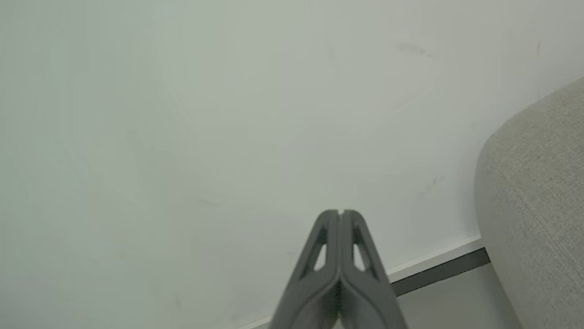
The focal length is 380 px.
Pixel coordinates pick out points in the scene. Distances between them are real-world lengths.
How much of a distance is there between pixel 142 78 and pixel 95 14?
0.10m

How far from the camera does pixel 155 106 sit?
618mm

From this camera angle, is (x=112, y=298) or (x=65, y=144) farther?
(x=112, y=298)

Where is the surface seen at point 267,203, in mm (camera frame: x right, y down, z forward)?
(-45, 70, 670)

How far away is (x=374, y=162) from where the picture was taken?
2.002 ft

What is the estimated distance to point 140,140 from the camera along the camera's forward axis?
2.120 ft

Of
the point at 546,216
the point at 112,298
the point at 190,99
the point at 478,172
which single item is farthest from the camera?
the point at 112,298

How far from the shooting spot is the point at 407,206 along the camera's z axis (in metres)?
0.64

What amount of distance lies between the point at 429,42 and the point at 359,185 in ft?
0.82

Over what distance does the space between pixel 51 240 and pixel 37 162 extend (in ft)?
0.56

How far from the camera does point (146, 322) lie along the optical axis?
841mm

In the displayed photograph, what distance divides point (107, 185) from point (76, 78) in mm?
183

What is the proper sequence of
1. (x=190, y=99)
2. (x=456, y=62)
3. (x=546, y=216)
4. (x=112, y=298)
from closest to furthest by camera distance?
(x=546, y=216) → (x=456, y=62) → (x=190, y=99) → (x=112, y=298)

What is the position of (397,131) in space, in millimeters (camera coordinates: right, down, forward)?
(166, -52, 583)

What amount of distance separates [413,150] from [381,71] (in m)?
0.14

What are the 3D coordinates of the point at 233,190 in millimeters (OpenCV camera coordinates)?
(-102, 46, 667)

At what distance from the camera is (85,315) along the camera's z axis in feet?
2.79

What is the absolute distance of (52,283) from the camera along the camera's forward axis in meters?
0.82

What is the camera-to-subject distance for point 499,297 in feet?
1.94

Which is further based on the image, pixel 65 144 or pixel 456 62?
pixel 65 144

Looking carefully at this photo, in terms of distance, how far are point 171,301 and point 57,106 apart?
0.43 metres

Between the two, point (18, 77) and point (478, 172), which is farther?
point (18, 77)

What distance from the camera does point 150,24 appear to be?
0.57 meters
